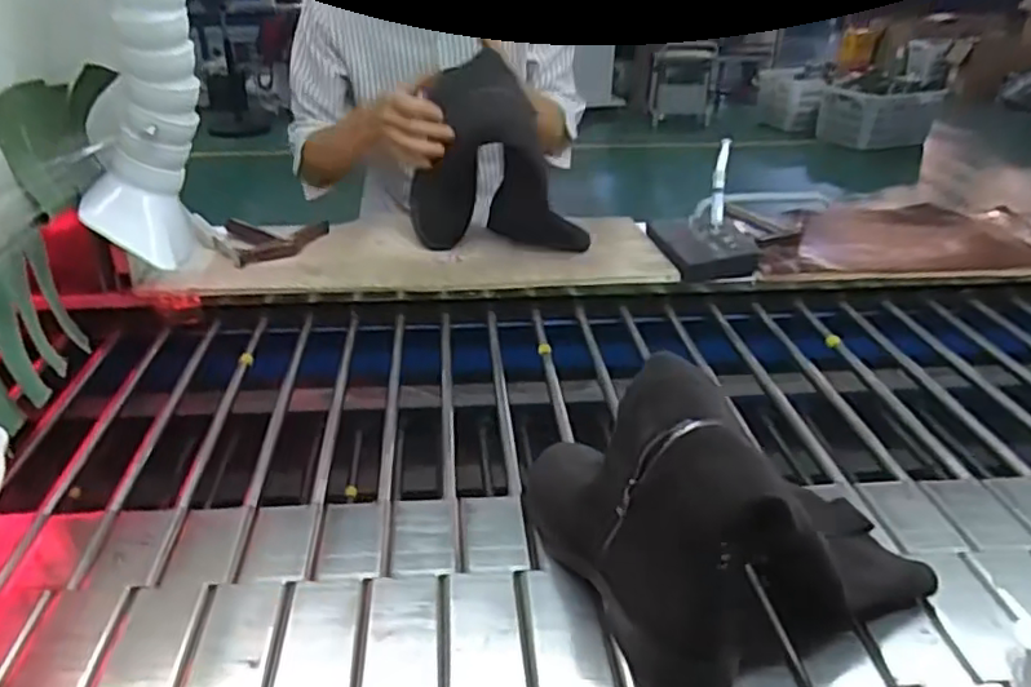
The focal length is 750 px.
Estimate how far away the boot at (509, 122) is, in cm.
109.8
